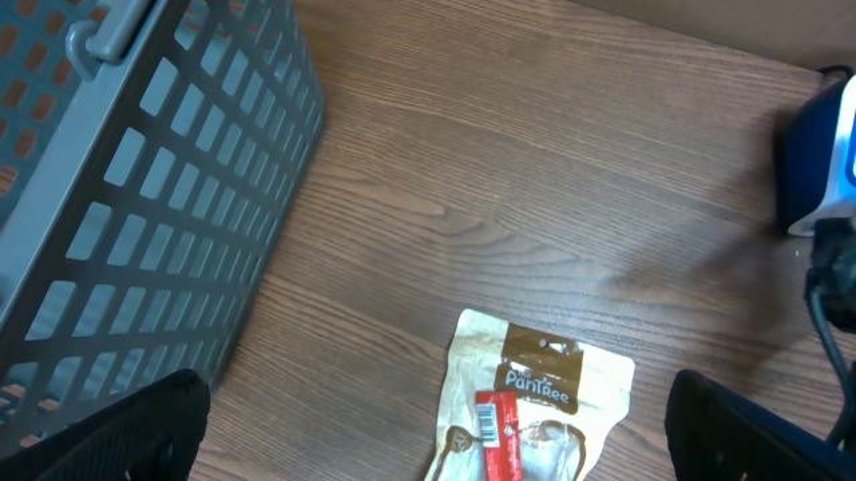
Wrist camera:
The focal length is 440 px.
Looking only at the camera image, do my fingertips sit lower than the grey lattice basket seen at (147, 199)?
yes

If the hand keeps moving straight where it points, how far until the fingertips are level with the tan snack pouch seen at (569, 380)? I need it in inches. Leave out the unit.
8.2

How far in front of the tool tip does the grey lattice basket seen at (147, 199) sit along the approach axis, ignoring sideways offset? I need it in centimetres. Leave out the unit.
12.8

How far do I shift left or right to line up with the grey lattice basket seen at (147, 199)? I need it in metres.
0.138 to the left

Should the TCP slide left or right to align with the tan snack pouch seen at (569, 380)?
right

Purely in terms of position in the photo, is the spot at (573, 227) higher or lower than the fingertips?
higher

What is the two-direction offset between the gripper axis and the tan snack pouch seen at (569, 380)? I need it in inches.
4.6 to the right, then 7.7 down

